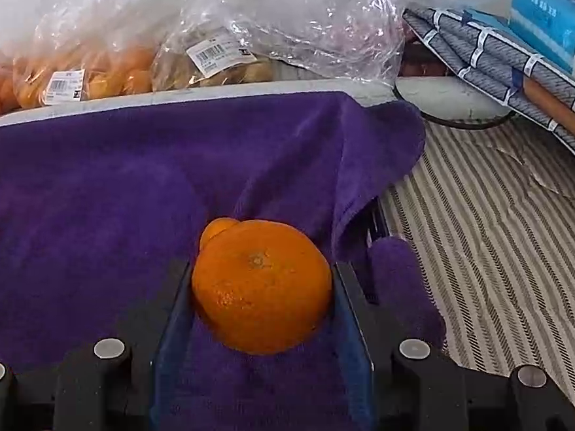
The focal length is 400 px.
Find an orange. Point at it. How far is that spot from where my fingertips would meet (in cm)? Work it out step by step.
Where the fingertips would meet: pixel (265, 280), depth ≈ 12.9 cm
Orange: pixel (262, 285), depth ≈ 10.1 cm
Ahead = object depth − fingertip depth = 10.1 − 12.9 = -2.8 cm
Right of the fingertips ≈ -0.1 cm
Down from the fingertips ≈ -0.7 cm
Straight-line distance = √(ahead² + right² + down²) = √((-2.8)² + (-0.1)² + (-0.7)²) = 2.9 cm
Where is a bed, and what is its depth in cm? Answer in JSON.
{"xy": [547, 248], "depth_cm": 19.3}
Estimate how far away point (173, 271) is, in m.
0.11
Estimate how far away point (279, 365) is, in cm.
15.8
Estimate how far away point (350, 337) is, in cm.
8.8
